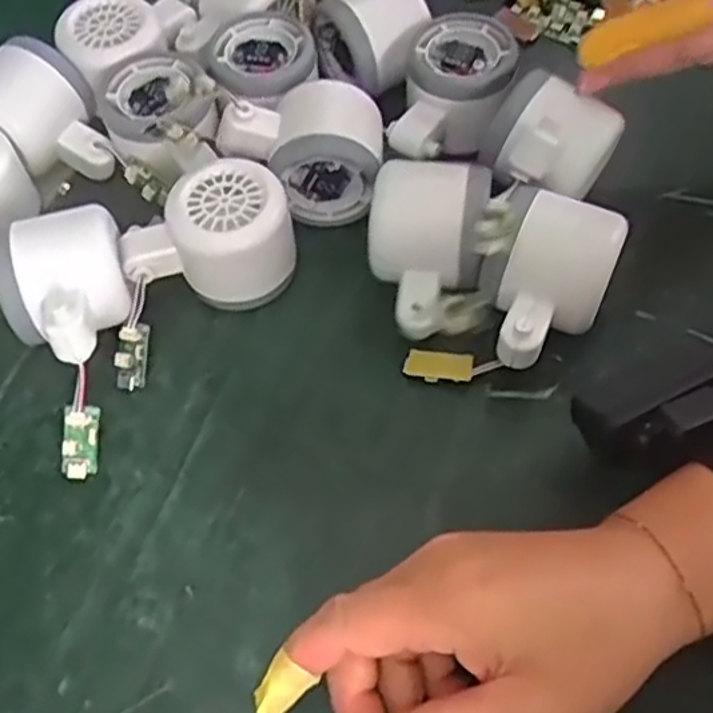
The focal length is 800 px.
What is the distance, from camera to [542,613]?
26.0 centimetres

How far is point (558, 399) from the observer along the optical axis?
37.2cm

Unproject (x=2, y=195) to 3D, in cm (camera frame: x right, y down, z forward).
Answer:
(-17.7, -8.0, 39.9)

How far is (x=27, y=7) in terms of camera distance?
0.814m

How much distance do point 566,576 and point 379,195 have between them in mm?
190

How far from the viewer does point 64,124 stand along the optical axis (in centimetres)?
42.9

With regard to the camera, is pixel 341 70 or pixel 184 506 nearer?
pixel 184 506

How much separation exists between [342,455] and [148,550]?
3.71 inches

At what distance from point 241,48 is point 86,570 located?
278 millimetres

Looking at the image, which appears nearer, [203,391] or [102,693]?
[102,693]

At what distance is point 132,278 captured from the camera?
1.261ft

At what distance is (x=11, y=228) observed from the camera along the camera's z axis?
1.206 ft

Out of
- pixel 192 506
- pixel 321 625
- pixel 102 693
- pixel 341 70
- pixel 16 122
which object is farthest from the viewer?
pixel 341 70

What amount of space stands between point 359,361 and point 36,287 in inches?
5.94

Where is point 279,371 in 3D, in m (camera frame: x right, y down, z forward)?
(-0.037, 0.007, 0.390)

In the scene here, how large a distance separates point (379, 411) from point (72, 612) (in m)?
0.158

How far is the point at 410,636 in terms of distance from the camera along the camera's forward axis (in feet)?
0.864

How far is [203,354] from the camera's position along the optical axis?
0.399 metres

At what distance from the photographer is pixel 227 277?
38.3 cm

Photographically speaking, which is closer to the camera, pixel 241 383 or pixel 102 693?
pixel 102 693

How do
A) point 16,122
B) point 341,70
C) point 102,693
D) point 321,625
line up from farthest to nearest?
point 341,70 → point 16,122 → point 102,693 → point 321,625

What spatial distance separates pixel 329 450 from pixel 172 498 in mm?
73

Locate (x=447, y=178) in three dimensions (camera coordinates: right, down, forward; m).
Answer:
(0.042, -0.083, 0.371)
